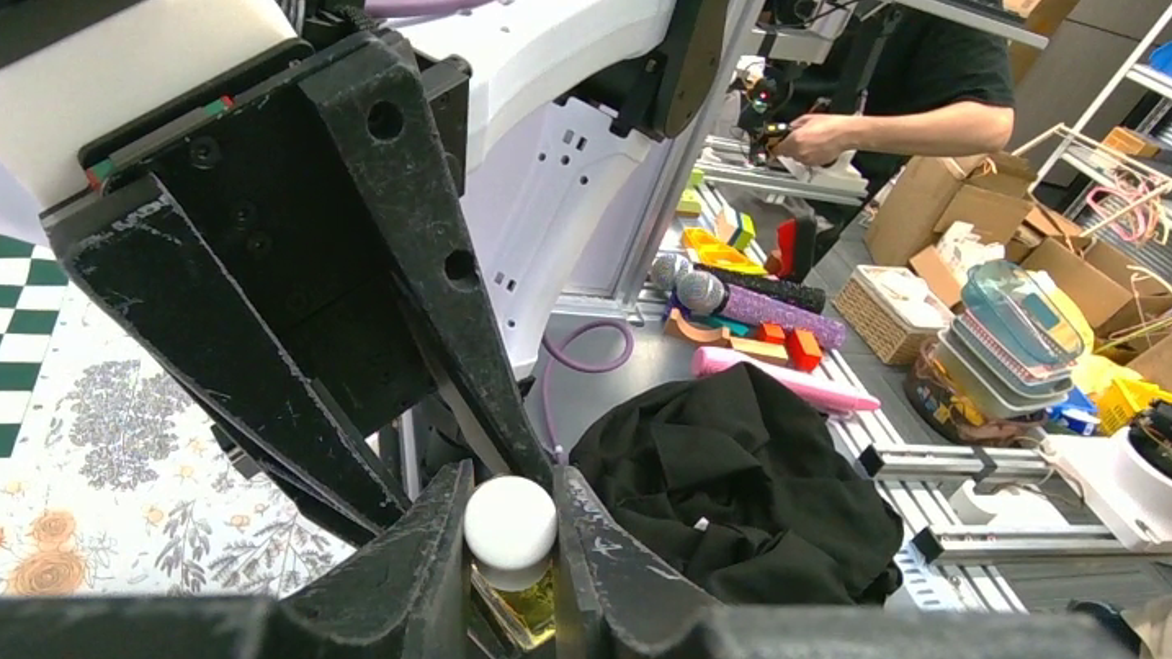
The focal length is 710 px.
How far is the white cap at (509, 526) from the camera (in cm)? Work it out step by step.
Actual size ≈ 1.9 cm
Opposite edges: (509, 476), (509, 589)
Apparent size = 589 - 476 = 113 px
Depth = focal length × actual size / apparent size = 710 × 1.9 / 113 = 11.9 cm
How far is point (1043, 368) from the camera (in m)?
2.124
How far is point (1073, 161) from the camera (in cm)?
349.0
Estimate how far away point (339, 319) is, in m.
0.167
